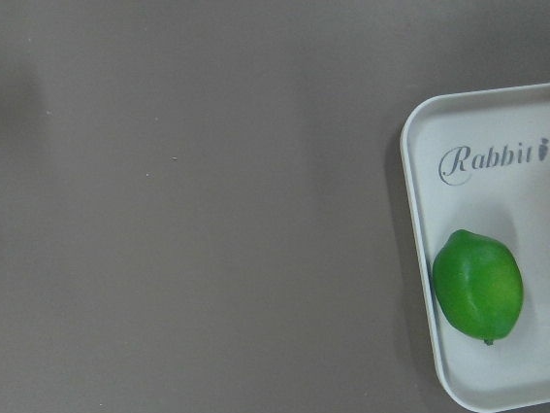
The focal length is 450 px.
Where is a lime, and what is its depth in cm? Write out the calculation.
Position in the image: (478, 285)
Edges: (456, 328), (500, 242)
Span in pixels = sqrt((500 - 456)^2 + (328 - 242)^2) = 97 px
Real span ≈ 6.2 cm
Distance = focal length * real span / span in pixels = 450 * 6.2 / 97 = 28.8 cm
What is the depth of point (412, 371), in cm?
32.2
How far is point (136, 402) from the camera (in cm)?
30.8
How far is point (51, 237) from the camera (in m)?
0.31
